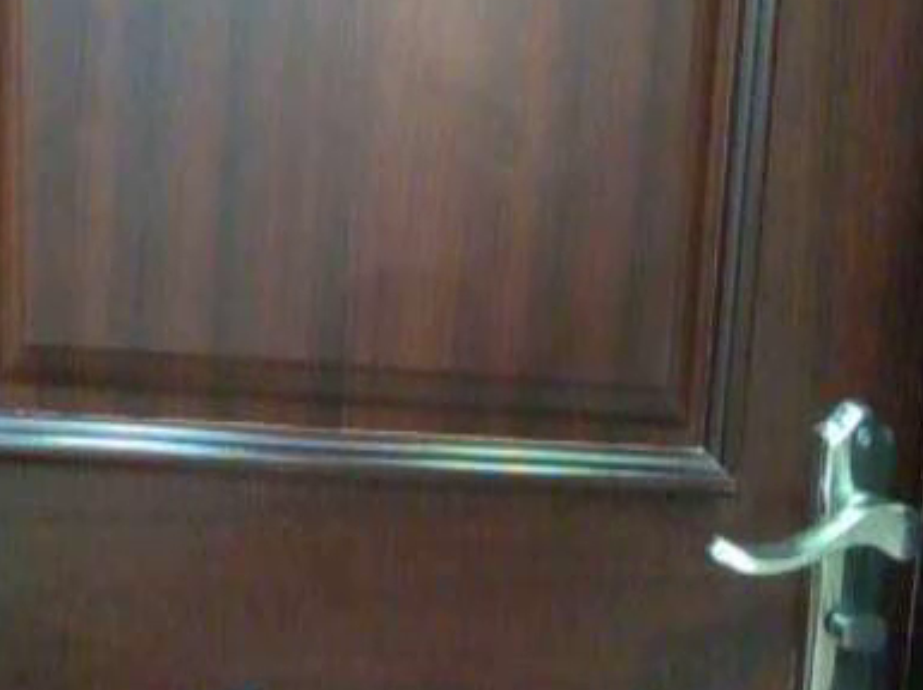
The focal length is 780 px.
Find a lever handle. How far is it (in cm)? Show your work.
Location: (873, 523)
Edges: (708, 548), (920, 526)
Size in the image = √((920 - 708)² + (548 - 526)²) = 213 px
Physical size ≈ 11.2 cm
Distance from the camera = focal length · physical size / size in the image = 780 · 11.2 / 213 = 41.0 cm
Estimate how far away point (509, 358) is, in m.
0.406
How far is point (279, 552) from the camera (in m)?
0.407
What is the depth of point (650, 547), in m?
0.428
